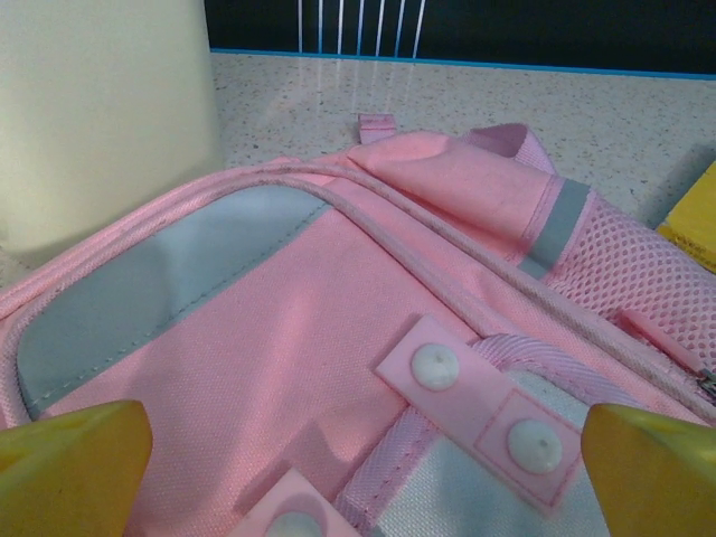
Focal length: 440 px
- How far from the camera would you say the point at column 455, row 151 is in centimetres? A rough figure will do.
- 20cm, roughly.
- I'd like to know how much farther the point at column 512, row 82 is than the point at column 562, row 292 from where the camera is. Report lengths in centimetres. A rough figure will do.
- The point at column 512, row 82 is 23cm farther back.
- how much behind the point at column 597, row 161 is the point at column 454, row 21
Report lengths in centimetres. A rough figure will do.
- Estimated 10cm.
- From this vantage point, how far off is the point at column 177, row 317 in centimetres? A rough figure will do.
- Somewhere near 14cm.
